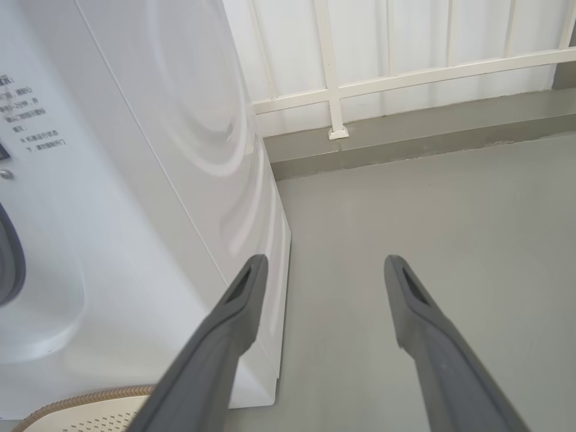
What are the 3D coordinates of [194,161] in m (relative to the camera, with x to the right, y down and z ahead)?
(-0.094, -0.056, 0.312)

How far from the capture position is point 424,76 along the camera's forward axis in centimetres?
85.3

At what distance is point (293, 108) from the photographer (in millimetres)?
972

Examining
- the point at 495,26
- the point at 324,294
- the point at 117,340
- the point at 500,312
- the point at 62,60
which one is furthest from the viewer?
the point at 495,26

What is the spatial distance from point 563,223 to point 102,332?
31.20 inches

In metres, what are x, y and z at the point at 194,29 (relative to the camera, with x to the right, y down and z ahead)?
(-0.107, -0.214, 0.346)

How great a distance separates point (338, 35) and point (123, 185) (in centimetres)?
83.0

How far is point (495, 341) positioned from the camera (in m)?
0.431

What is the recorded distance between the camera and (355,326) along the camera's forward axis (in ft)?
1.710

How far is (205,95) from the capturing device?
0.356 m

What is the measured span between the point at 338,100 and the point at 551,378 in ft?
2.646

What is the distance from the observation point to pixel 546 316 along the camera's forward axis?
0.432m

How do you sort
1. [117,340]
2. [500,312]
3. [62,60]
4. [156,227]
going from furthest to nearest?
[500,312] → [117,340] → [156,227] → [62,60]

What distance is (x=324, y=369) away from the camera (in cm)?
48.2

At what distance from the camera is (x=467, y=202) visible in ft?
2.157

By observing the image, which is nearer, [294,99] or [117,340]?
[117,340]

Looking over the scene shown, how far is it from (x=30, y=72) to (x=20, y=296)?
0.265 metres

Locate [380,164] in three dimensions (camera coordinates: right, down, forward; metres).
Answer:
(0.282, -0.158, 0.871)

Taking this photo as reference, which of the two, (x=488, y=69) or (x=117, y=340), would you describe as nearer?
(x=117, y=340)

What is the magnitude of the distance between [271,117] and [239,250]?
27.91 inches

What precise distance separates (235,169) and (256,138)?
0.151m

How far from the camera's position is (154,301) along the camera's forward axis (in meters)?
0.294

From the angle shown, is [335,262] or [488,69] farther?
[488,69]
